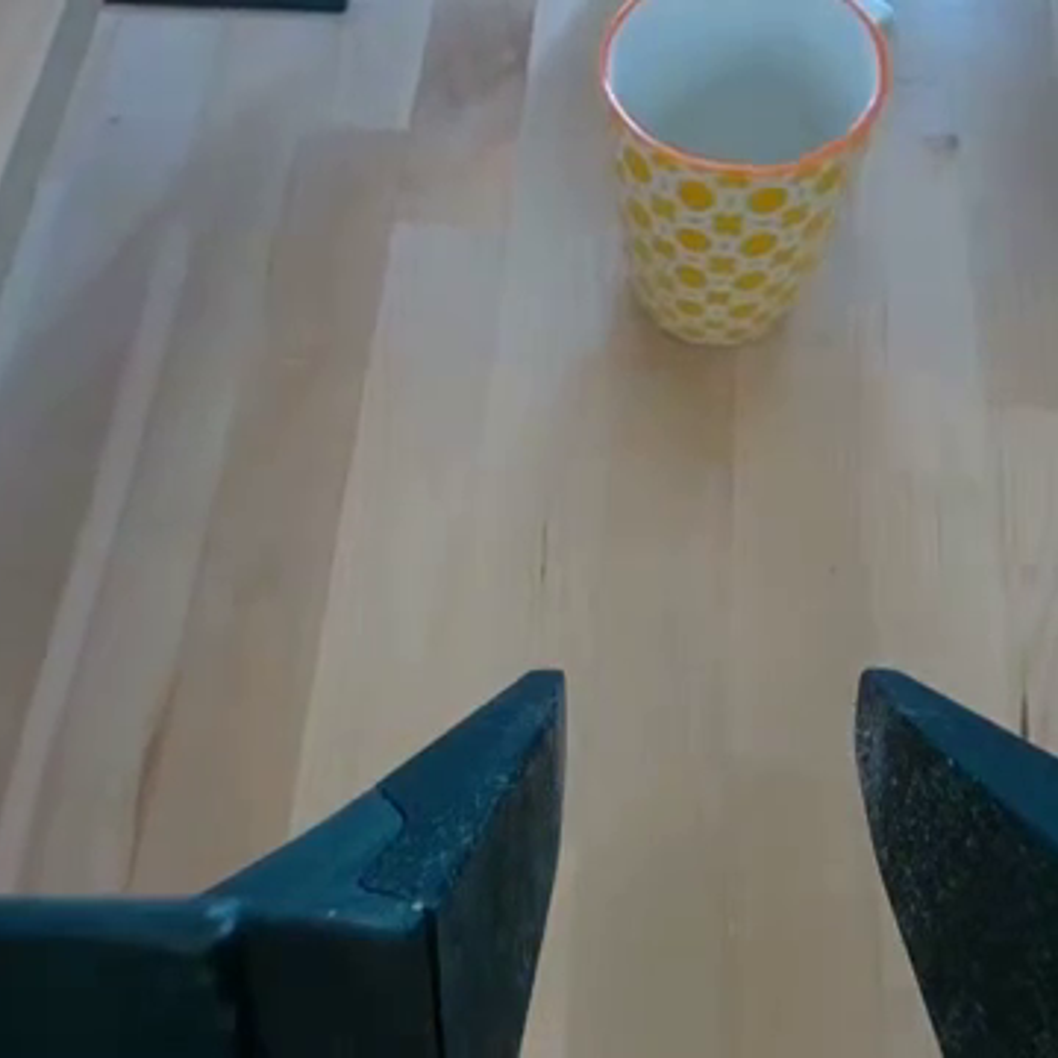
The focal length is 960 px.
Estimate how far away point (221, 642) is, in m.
0.33
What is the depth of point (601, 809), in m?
0.31
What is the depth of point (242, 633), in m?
0.33
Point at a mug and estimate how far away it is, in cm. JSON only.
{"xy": [745, 83], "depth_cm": 32.6}
